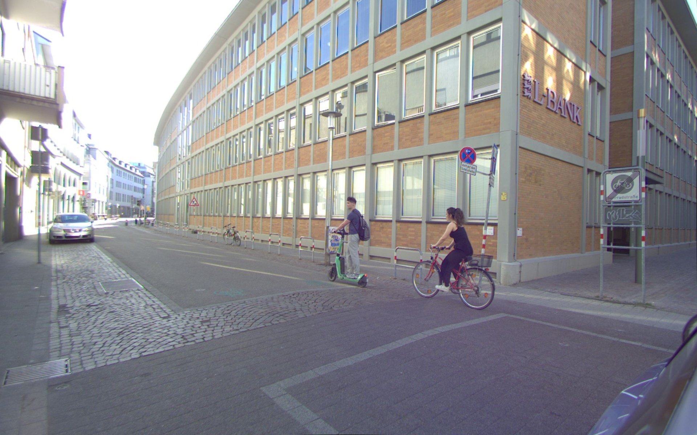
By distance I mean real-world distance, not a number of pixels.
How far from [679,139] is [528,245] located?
20.7 meters

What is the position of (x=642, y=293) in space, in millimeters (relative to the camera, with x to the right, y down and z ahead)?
(6558, 1689, 7913)

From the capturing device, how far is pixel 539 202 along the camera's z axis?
10.2 meters

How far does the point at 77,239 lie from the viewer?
18.8 m

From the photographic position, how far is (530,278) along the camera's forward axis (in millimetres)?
9314

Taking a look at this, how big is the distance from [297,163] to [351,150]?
12.7 ft

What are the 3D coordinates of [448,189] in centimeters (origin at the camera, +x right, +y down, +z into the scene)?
(309, -69, 1069)

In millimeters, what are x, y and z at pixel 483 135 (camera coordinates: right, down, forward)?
(3734, -2003, 9652)

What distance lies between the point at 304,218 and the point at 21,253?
10198mm

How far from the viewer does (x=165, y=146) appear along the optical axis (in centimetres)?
4817

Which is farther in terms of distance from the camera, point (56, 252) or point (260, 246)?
point (260, 246)

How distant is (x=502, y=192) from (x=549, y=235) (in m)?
2.64

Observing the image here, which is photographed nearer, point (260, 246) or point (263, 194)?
point (260, 246)

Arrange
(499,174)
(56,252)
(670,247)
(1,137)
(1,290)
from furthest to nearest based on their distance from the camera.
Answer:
(670,247) → (56,252) → (1,137) → (499,174) → (1,290)

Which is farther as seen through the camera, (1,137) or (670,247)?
(670,247)

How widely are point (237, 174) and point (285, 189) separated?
21.4ft

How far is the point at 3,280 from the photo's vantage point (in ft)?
25.1

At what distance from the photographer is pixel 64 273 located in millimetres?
8756

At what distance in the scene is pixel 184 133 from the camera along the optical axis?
35.5m

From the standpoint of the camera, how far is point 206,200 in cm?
2917

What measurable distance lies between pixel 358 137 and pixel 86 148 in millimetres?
84036

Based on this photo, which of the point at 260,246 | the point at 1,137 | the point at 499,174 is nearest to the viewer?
the point at 499,174

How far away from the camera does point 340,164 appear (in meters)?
14.4
